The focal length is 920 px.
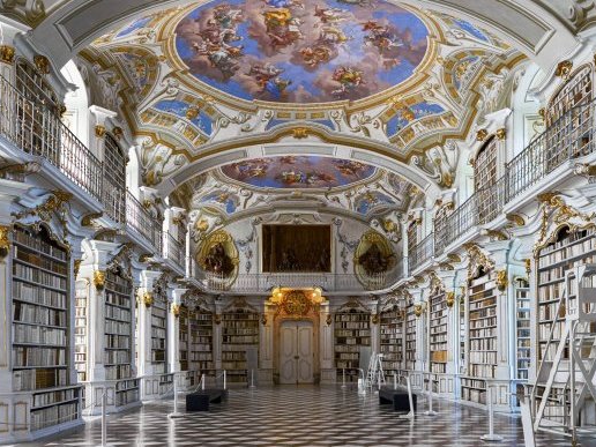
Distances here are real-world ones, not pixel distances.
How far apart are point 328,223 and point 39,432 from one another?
23.3m

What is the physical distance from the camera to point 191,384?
31.6 metres

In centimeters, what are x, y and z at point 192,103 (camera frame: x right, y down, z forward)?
(-256, -291, 2228)

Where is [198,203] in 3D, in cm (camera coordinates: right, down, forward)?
(-356, -70, 3275)

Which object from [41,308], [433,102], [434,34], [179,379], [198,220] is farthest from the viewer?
[198,220]

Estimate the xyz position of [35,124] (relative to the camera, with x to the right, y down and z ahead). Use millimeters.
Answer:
(-3894, -1472, 13615)

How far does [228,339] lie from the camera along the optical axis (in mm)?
34905

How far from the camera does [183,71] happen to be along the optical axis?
20.3m

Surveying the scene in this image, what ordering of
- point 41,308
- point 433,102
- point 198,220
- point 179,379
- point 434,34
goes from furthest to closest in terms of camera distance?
1. point 198,220
2. point 179,379
3. point 433,102
4. point 434,34
5. point 41,308

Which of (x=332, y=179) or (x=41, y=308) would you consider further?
(x=332, y=179)

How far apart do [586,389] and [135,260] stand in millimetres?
12756

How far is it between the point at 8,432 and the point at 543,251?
9025 mm

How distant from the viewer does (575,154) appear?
13612 mm

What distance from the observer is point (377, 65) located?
20.3m

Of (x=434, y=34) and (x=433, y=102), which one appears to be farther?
(x=433, y=102)

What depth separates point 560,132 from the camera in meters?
14.4

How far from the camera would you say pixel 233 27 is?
18.2 m

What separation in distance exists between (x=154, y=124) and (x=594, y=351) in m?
13.3

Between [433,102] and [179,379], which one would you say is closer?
[433,102]

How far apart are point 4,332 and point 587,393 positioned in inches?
315

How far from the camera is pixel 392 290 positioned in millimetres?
32815

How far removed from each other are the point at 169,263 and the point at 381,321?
12.3m

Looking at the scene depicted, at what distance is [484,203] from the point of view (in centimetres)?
1983
